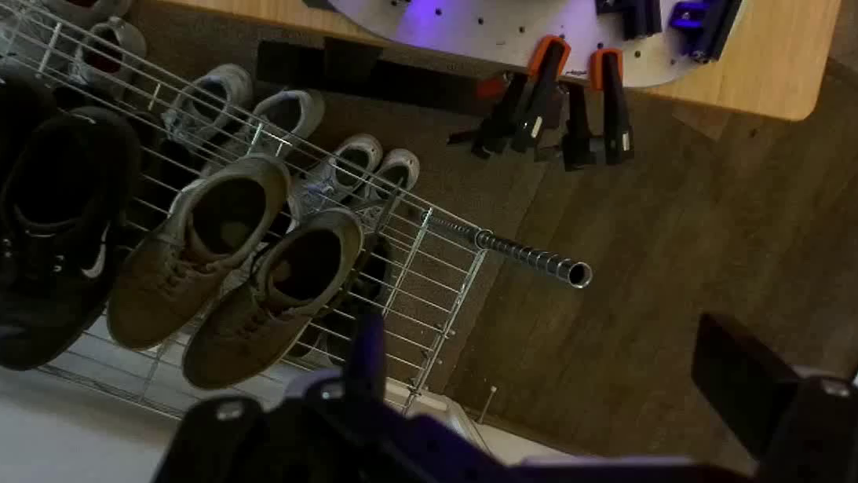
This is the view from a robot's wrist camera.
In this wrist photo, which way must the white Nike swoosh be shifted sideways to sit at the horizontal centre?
right
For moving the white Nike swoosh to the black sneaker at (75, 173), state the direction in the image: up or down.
up
